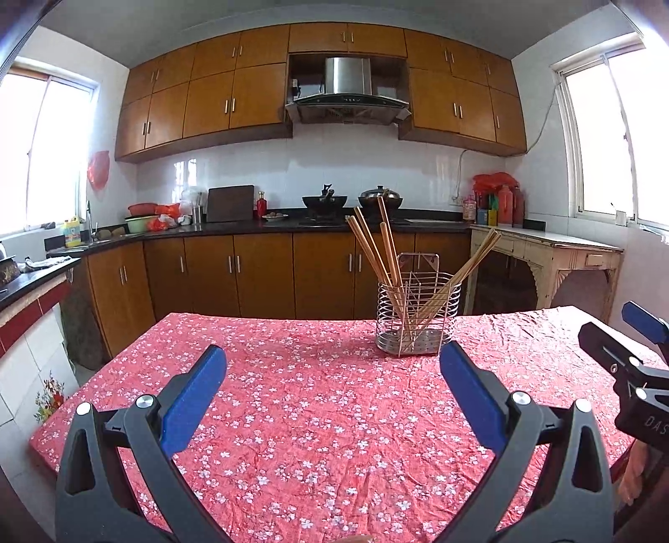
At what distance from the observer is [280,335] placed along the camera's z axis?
493mm

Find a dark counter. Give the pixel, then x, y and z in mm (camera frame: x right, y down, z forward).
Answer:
(293, 228), at (-239, -256, 1499)

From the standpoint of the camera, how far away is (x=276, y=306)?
1.626 metres

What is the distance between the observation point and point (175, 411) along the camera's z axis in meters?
0.066

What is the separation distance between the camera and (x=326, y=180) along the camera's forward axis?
1.980m

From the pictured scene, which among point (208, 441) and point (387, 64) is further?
point (387, 64)

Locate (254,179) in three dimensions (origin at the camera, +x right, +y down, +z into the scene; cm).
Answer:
(-65.4, -75.7, 196.6)

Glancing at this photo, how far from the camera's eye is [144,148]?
4.936 feet

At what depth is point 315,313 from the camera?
5.405 feet

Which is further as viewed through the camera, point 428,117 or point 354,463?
point 428,117

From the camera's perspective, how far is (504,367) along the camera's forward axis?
351 mm

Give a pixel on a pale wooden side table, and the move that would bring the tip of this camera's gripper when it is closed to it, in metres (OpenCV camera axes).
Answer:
(552, 255), offset (0.883, -0.100, 0.631)

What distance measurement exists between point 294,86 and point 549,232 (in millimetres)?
2342

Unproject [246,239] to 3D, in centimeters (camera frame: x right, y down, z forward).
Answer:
(-53.2, -19.5, 150.7)

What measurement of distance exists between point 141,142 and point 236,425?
2.288m

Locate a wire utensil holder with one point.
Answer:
[416,323]

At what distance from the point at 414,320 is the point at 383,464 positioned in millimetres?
274

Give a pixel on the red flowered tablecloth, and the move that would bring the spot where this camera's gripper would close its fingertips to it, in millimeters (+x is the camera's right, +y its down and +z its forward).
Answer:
(314, 397), offset (-26, 137, 191)

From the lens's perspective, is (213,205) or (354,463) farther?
(213,205)

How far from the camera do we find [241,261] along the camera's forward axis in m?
1.540

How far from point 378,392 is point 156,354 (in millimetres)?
391
